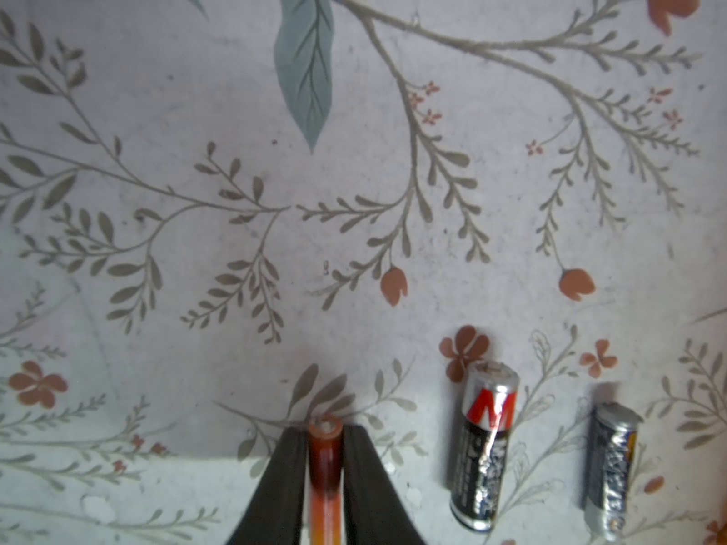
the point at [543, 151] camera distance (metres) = 0.089
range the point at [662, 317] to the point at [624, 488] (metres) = 0.053
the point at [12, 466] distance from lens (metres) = 0.082
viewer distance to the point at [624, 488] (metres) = 0.107
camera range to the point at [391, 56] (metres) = 0.078
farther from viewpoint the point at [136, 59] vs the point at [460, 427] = point at [460, 427]
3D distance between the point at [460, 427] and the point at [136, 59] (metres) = 0.133
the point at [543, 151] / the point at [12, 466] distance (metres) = 0.178
